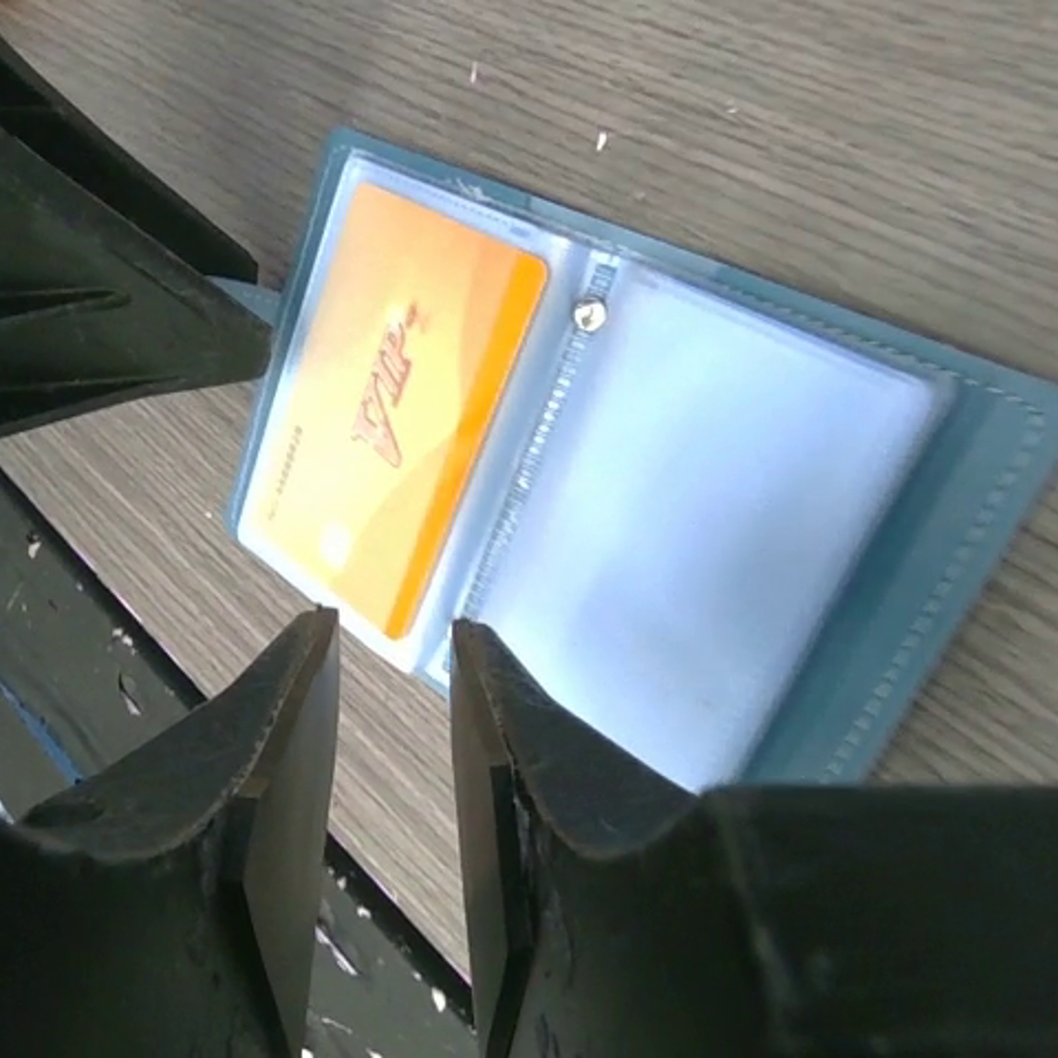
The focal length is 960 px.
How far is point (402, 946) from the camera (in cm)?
23.1
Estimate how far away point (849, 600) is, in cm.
15.0
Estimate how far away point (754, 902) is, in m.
0.033
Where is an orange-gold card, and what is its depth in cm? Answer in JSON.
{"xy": [402, 362], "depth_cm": 19.8}
